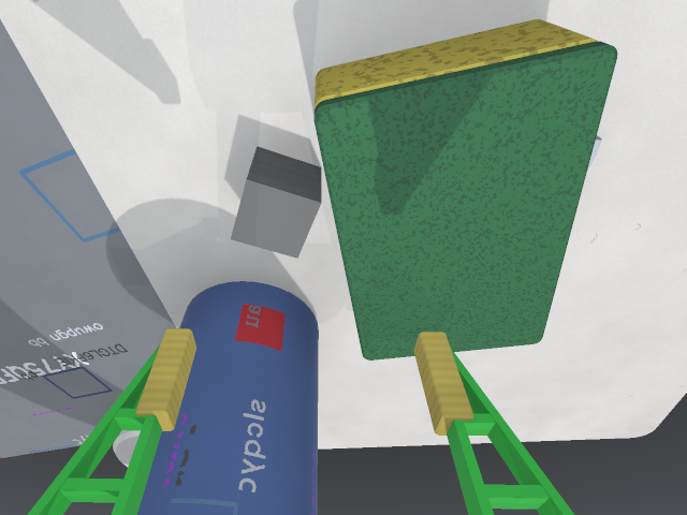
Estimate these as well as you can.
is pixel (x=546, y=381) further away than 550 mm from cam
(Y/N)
N.

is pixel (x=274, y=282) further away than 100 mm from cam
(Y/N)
Y.

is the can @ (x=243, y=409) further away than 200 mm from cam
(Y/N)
N.

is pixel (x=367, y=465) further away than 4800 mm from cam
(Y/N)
N.

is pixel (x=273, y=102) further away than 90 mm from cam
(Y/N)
Y.

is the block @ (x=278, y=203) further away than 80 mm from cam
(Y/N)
Y.

